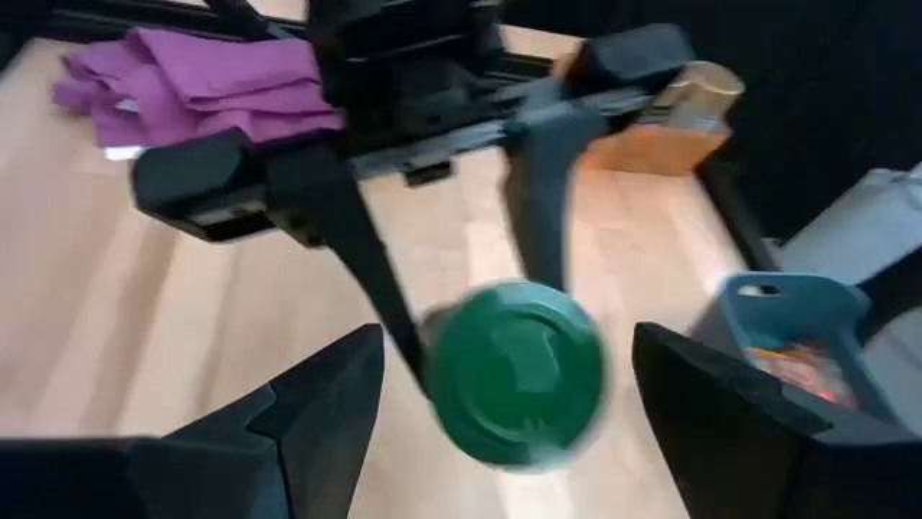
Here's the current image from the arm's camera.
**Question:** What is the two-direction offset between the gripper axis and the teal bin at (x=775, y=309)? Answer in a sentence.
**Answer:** Move 25.9cm right and 12.3cm down.

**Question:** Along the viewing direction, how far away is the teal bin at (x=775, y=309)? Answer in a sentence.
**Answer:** I'd say 39.9cm.

